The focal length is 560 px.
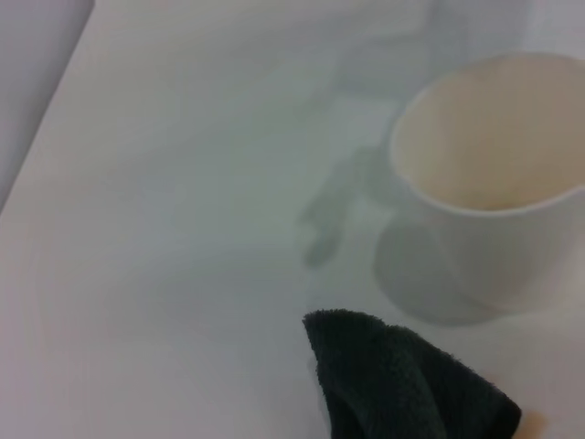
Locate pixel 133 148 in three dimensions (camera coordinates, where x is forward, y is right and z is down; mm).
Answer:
(397, -108, -52)

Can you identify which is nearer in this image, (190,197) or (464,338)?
(464,338)

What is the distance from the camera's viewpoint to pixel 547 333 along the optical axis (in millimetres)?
221

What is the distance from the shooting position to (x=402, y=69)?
0.345 metres

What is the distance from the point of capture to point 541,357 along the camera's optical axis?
21.6 cm

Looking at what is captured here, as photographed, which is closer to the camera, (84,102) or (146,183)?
(146,183)

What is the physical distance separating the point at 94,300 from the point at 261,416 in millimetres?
132

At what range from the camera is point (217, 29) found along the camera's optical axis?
454 mm

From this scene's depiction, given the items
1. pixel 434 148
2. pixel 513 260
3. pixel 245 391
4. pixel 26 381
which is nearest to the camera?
pixel 513 260

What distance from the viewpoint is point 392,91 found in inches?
13.24

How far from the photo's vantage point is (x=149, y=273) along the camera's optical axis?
318 millimetres

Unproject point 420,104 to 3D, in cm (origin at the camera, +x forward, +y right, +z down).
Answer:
(20.9, 5.0, -4.4)

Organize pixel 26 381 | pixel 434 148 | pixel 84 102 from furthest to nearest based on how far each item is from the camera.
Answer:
pixel 84 102 > pixel 26 381 > pixel 434 148

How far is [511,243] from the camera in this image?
0.599ft

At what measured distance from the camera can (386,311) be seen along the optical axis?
25.1 centimetres

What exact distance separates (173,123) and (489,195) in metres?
0.233

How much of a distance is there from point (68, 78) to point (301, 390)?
378mm

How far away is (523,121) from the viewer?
21.7cm

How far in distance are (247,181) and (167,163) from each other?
6.9 cm

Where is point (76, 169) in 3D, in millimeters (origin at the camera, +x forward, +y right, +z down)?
(406, -152, -38)

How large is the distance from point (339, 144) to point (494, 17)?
0.126 metres

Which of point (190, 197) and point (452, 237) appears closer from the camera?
point (452, 237)

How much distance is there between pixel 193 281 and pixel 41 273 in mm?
113
